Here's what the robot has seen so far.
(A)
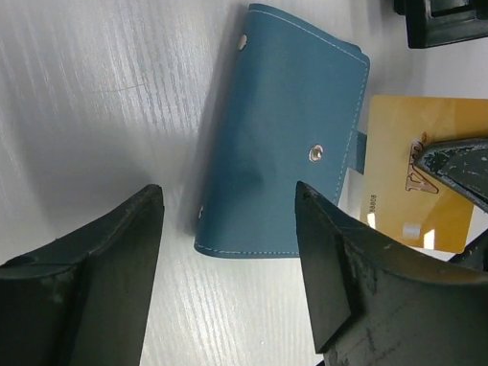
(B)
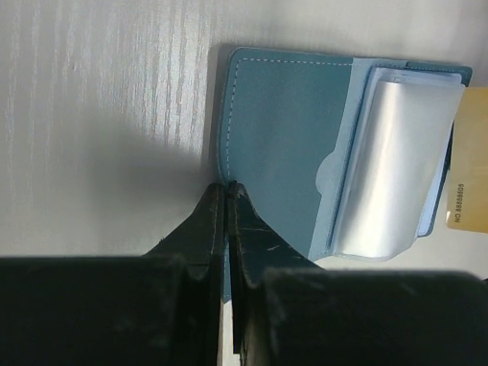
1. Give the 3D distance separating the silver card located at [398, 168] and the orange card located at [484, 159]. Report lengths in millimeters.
60mm.
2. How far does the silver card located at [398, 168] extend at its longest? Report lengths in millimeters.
96mm.
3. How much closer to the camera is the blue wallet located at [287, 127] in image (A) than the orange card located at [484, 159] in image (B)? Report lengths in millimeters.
38mm.
